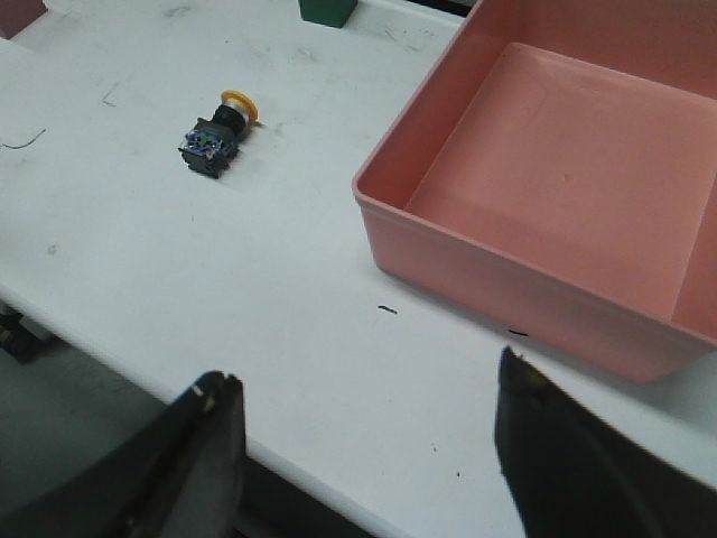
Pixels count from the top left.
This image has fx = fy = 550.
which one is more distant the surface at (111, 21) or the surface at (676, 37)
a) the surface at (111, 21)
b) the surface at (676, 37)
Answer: a) the surface at (111, 21)
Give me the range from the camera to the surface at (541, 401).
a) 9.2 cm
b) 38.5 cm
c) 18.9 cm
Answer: a) 9.2 cm
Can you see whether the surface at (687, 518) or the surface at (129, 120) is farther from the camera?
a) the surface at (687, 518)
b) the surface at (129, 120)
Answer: b) the surface at (129, 120)
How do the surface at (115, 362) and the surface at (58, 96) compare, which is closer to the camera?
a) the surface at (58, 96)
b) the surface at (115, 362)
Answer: b) the surface at (115, 362)
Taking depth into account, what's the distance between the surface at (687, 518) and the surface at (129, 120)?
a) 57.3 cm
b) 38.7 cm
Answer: a) 57.3 cm
